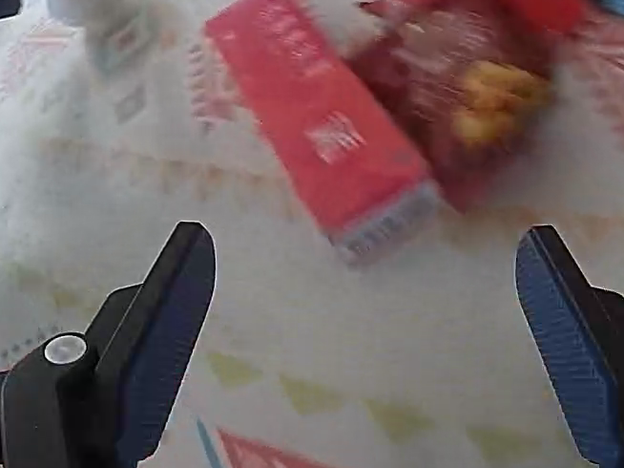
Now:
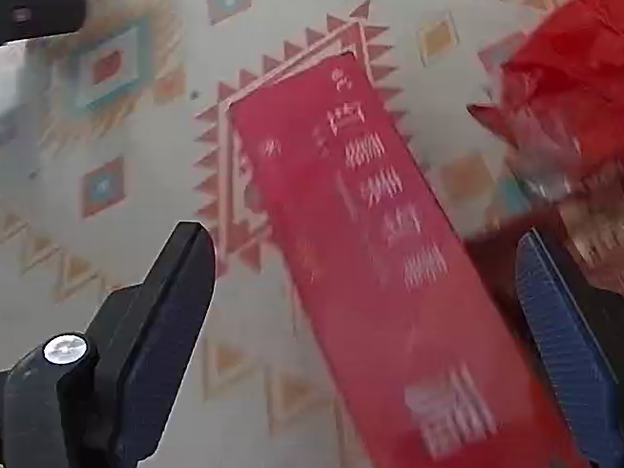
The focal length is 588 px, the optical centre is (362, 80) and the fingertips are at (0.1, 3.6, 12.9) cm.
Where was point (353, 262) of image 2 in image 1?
[277, 77]
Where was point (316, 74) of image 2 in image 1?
out of view
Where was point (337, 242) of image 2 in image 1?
[268, 70]
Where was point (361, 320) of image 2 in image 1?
[279, 103]
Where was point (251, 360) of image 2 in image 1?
[228, 171]
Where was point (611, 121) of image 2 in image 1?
out of view
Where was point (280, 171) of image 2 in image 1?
[235, 47]
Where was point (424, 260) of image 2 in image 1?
[316, 66]
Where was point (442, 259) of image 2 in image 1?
[328, 64]
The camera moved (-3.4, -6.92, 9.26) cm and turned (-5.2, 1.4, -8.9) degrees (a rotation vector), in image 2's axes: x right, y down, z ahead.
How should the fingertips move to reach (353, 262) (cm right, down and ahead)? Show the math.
Match in image 1: (277, 77)
Lens distortion: small
Without the rotation = (277, 77) rotated by (5.2, -1.4, 8.9) degrees = (267, 9)
Shift in y = 9 - 262 = -253 px
Pixels from centre = 9 - 80 = -71 px
Depth = (focal length * move down - pixels from centre * move ahead) / shift = (588 * (-6.92) - (-71) * 9.26) / (-253) = (-4068.96 - (-657.46)) / (-253) = -3411.5 / (-253) = 13.5 cm
Right of the camera = (x - centre x) * depth / focal length = (353 - 362) * 13.5 / 588 = -0.2 cm
Down from the camera = (y - centre y) * depth / focal length = (262 - 80) * 13.5 / 588 = 4.2 cm
Offset = (right, down, depth) - fingertips = (-0.2, 4.2, 13.5) - (0.1, 3.6, 12.9) = (-0.3, 0.6, 0.6) cm
Would closing now pinch that exact spot? yes
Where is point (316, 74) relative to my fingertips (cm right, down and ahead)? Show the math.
Match in image 1: out of view, so can't triangulate
Depth by eye ~ 16.9 cm
Right of the camera = (x - centre x) * depth / focal length = (316 - 362) * 16.9 / 588 = -1.3 cm
Down from the camera = (y - centre y) * depth / focal length = (74 - 80) * 16.9 / 588 = -0.2 cm
Offset = (right, down, depth) - fingertips = (-1.3, -0.2, 16.9) - (0.1, 3.6, 12.9) = (-1.4, -3.8, 4.0) cm
Would closing now pinch that exact spot? no
